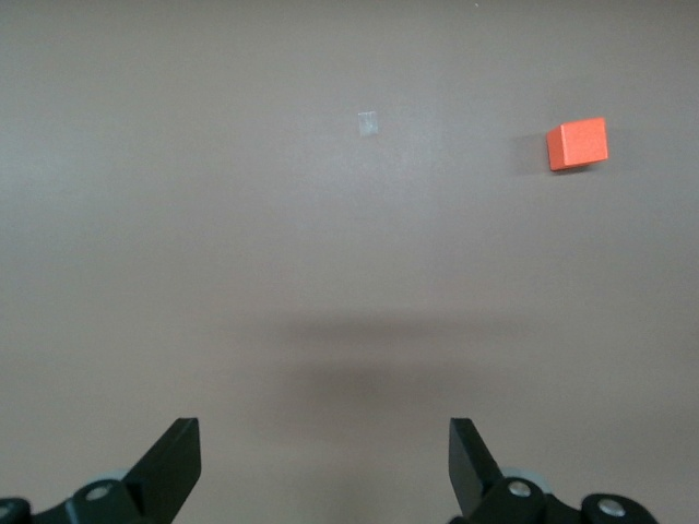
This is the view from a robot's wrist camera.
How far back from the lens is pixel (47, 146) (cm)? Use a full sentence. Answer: From where the picture was taken, pixel (47, 146) is about 59.6 centimetres away.
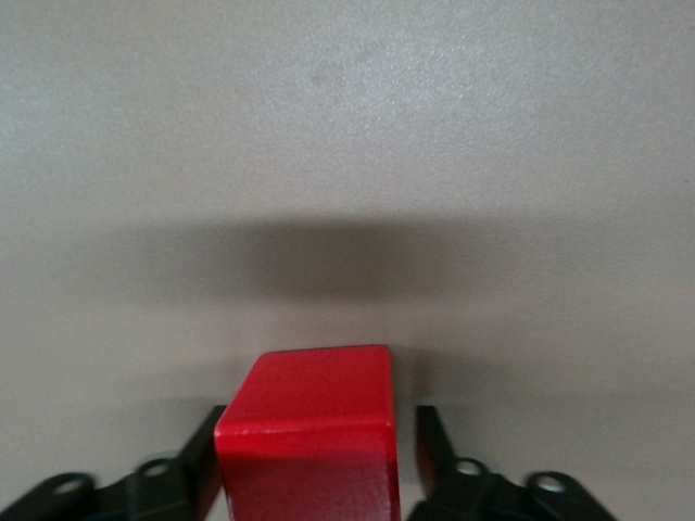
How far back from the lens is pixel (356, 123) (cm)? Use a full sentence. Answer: From where the picture was taken, pixel (356, 123) is about 13.4 centimetres away.
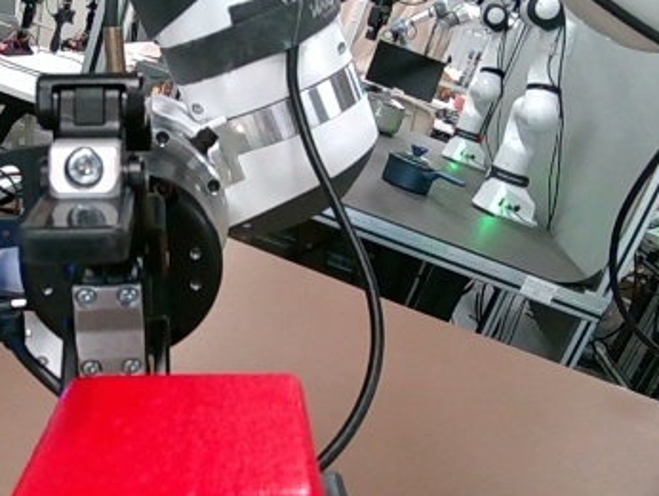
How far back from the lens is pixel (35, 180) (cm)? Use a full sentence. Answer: From where the picture was taken, pixel (35, 180) is about 25.5 centimetres away.
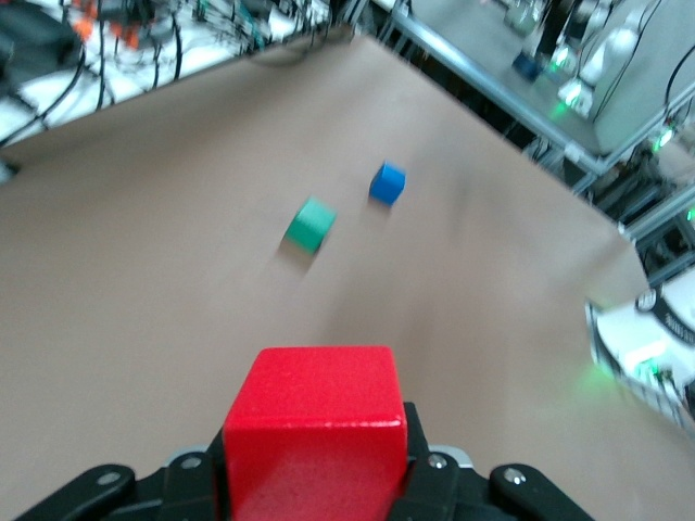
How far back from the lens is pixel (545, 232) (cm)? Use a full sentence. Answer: From where the picture was taken, pixel (545, 232) is about 107.3 centimetres away.
